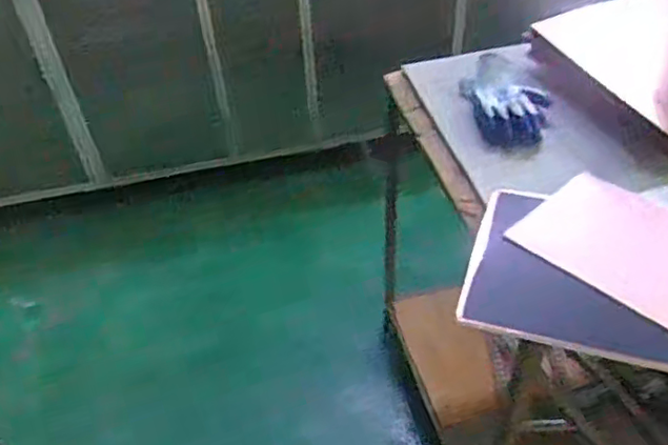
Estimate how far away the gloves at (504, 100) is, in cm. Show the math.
Opposite edges: (498, 53), (499, 148)
Actual span ≈ 17.7 cm
Span in pixels = √((499 - 498)² + (148 - 53)²) = 95 px
Focal length ≈ 650 px
Distance from the camera = focal length × actual span / span in pixels = 650 × 17.7 / 95 = 121.1 cm
